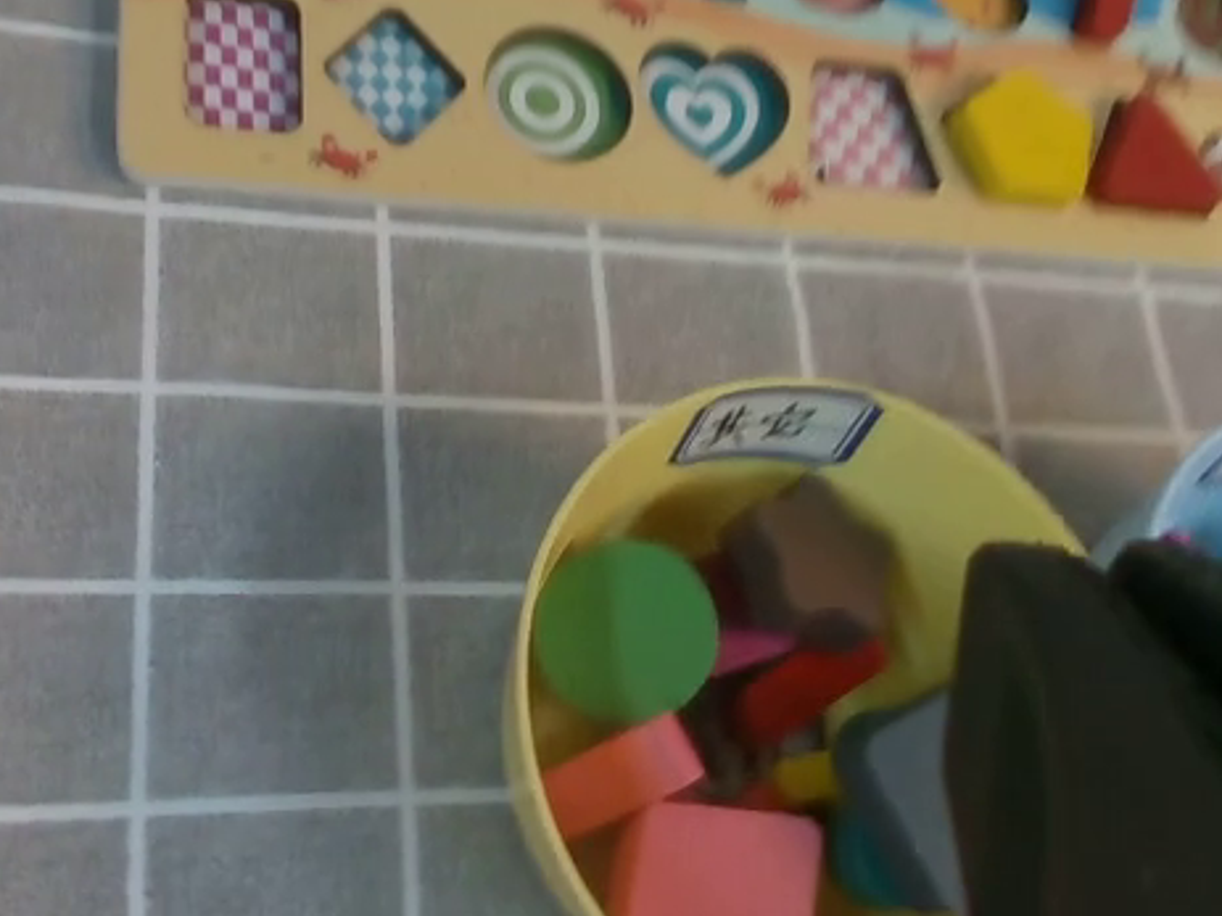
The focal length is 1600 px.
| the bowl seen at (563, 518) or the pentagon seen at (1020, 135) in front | bowl |
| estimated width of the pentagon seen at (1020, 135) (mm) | 35 |
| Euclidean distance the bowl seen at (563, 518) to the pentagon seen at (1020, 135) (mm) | 177 |
